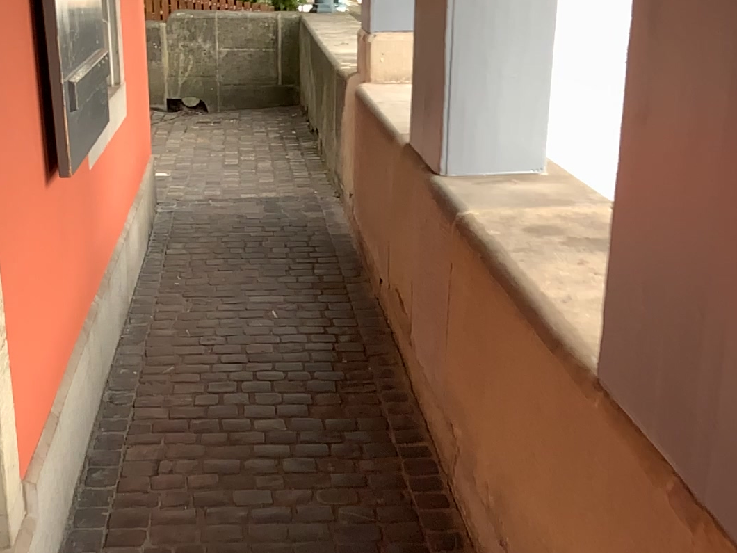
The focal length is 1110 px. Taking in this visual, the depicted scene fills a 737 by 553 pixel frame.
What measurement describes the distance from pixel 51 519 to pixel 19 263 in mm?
606

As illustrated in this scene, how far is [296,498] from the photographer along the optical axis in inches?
112

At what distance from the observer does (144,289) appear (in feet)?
14.9

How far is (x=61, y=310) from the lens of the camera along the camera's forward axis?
287cm

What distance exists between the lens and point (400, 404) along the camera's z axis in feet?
11.3

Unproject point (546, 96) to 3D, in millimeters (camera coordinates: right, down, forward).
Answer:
(519, -523, 3340)

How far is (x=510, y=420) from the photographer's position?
7.44ft

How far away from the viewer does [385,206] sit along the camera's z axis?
4196 millimetres

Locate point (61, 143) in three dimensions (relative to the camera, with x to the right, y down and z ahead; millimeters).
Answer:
(-826, -358, 2968)

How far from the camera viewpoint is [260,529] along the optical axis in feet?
8.80

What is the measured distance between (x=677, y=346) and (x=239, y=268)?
3497 mm

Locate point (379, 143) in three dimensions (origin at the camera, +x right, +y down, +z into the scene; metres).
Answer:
(0.04, -0.52, 4.39)

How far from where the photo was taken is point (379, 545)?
8.63ft

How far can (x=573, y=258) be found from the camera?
2.40 m
